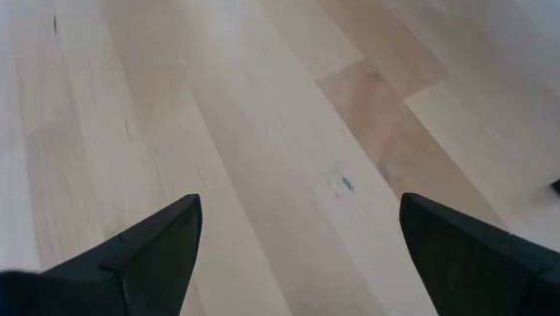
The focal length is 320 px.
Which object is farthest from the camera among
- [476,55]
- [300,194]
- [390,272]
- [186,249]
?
[476,55]

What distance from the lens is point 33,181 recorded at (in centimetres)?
24.0

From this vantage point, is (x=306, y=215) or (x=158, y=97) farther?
(x=158, y=97)

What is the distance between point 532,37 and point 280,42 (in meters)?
0.201

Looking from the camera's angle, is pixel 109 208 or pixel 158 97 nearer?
pixel 109 208

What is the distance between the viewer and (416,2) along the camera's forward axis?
28.4 centimetres

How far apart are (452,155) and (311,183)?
0.097 metres

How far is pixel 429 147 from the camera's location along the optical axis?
0.730ft

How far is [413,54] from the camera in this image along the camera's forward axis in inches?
10.20

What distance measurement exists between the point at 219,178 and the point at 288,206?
0.175 ft

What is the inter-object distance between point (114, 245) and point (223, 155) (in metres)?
0.169

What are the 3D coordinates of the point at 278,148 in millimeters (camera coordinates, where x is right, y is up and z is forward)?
(-1, 7, 233)

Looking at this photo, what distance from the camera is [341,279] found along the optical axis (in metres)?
0.191

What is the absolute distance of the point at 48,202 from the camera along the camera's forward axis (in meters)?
0.231

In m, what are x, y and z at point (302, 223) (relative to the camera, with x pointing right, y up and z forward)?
(0.014, -0.043, 0.207)

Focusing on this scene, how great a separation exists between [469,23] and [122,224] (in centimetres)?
31.5

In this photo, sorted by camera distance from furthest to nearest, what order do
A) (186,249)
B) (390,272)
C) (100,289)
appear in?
1. (390,272)
2. (186,249)
3. (100,289)

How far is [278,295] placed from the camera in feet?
0.623

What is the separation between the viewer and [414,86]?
24.6 cm

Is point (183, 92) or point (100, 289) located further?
point (183, 92)

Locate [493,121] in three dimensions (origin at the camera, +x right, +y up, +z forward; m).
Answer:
(0.150, 0.026, 0.226)

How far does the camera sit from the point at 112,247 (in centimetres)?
6.7

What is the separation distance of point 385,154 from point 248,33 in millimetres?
162
